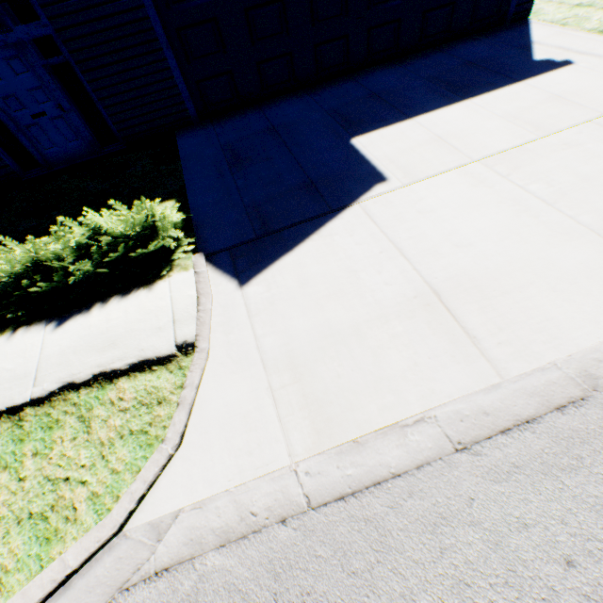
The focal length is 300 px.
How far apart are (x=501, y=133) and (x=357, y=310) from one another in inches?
178

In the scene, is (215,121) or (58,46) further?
(215,121)

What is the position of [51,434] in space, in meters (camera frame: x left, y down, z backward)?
(2.63, 1.40, -3.17)

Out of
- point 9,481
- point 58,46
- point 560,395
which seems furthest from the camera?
point 58,46

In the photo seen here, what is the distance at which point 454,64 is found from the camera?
727 centimetres

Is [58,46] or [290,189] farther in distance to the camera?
[58,46]

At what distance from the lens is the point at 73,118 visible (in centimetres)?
670

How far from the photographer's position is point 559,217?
388cm

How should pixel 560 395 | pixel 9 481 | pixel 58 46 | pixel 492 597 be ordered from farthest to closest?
pixel 58 46, pixel 9 481, pixel 560 395, pixel 492 597

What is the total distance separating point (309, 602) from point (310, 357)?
75.6 inches

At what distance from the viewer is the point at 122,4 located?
18.8 feet

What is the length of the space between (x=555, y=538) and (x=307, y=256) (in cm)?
356

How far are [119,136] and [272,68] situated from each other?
403 centimetres

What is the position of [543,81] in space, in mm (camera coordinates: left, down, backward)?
(-4913, -4472, -6129)

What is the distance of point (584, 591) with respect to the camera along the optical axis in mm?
2014

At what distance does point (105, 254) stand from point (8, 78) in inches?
198

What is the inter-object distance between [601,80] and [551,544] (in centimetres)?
806

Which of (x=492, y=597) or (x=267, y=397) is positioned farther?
(x=267, y=397)

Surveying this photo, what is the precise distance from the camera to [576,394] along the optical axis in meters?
2.70

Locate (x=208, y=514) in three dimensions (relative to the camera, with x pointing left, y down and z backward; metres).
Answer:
(0.80, 1.84, -2.60)

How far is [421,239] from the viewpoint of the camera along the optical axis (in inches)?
159

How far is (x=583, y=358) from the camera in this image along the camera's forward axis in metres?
2.87

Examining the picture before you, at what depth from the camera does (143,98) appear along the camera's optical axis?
686cm
